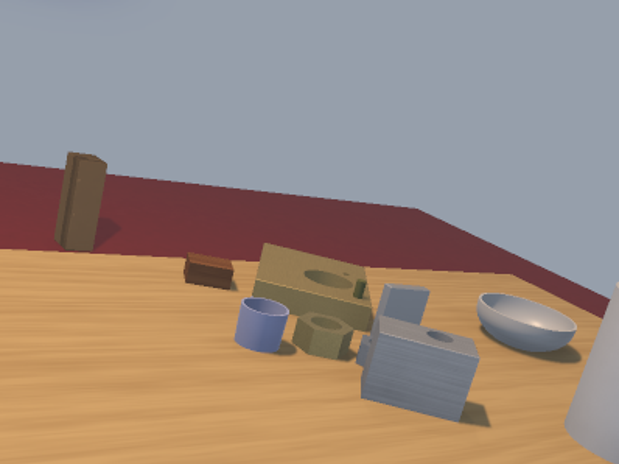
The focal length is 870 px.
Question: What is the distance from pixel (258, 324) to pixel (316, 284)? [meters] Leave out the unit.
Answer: 0.135

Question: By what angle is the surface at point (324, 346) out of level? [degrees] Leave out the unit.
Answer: 90

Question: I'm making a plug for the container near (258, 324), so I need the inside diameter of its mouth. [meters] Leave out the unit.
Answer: 0.032

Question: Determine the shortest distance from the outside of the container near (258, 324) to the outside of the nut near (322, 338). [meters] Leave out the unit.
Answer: 0.015

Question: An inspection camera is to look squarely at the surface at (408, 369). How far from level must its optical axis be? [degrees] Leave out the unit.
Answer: 0

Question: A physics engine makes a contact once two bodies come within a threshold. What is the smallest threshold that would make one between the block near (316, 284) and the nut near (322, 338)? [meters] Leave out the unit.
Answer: 0.042

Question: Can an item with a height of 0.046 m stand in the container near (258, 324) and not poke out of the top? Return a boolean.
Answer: False

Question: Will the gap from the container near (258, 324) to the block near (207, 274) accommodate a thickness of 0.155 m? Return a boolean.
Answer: False

